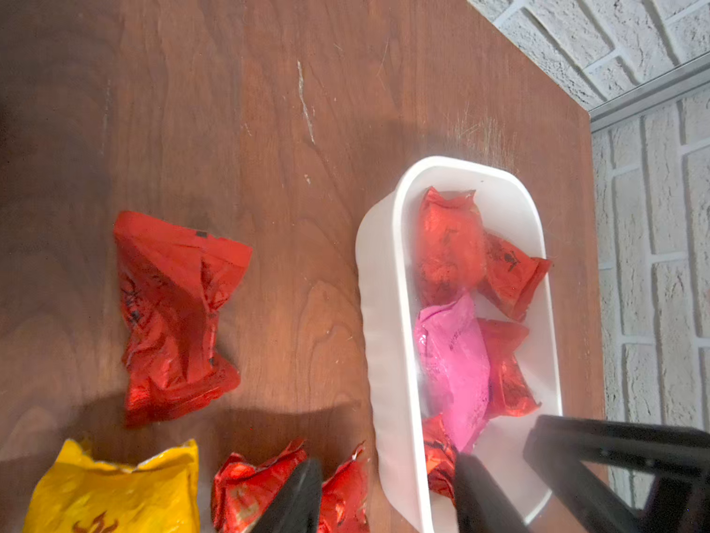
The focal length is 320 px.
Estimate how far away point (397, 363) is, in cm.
19.1
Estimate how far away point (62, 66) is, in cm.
15.0
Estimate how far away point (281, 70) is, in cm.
21.4
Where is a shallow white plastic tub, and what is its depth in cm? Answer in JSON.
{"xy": [389, 303], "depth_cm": 19.4}
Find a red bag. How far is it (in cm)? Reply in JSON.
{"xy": [180, 268], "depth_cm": 13.9}
